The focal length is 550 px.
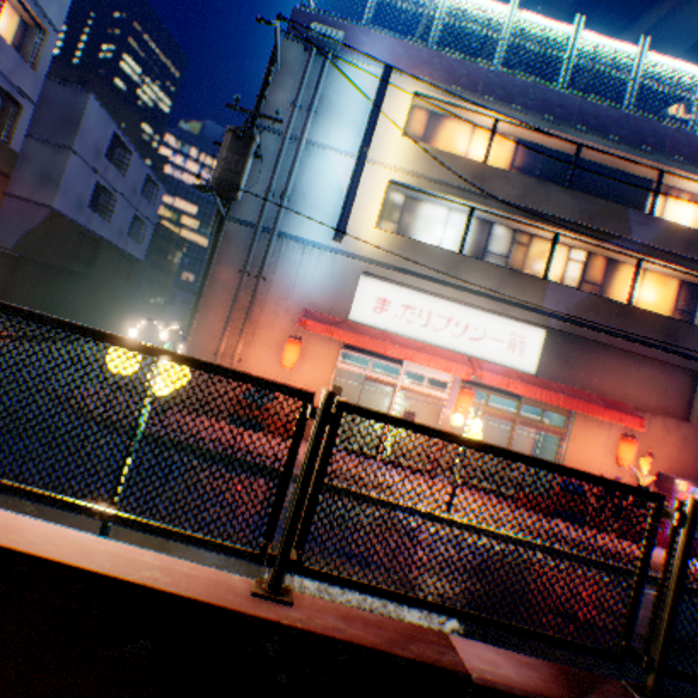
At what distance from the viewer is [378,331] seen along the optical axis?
1635 cm

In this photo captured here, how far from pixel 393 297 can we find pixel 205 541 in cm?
1379

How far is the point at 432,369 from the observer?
17.0 meters

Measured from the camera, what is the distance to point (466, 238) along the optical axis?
18.0m

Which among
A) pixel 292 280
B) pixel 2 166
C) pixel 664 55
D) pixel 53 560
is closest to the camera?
pixel 53 560

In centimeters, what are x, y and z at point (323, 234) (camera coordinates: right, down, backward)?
(-81, -355, -1641)

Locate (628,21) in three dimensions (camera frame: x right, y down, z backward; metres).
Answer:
(15.98, -18.90, -30.96)

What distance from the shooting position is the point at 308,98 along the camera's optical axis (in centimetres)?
1632

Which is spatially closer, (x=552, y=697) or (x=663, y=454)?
(x=552, y=697)

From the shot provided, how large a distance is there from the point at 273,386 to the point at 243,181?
10271 mm

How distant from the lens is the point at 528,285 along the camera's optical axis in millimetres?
17162

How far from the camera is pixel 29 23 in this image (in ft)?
61.7

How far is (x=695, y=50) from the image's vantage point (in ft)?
105

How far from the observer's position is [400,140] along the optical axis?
54.7 feet

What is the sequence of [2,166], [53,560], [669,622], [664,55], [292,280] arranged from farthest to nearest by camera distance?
[664,55]
[2,166]
[292,280]
[669,622]
[53,560]

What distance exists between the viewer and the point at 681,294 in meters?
18.9

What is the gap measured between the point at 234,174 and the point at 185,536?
10.5 metres

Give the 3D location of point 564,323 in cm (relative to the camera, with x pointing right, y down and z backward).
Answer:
(660, -88, -1730)

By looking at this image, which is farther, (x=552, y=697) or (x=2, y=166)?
(x=2, y=166)

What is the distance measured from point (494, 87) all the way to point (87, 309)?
27256mm

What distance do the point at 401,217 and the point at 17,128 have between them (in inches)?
582

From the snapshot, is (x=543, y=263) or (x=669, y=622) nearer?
(x=669, y=622)

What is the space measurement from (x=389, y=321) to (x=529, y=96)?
27.8ft
